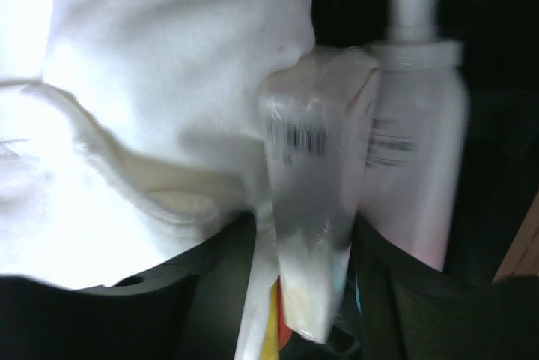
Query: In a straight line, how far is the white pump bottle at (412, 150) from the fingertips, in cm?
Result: About 6.1 cm.
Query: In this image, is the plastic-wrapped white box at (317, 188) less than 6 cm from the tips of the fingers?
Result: yes
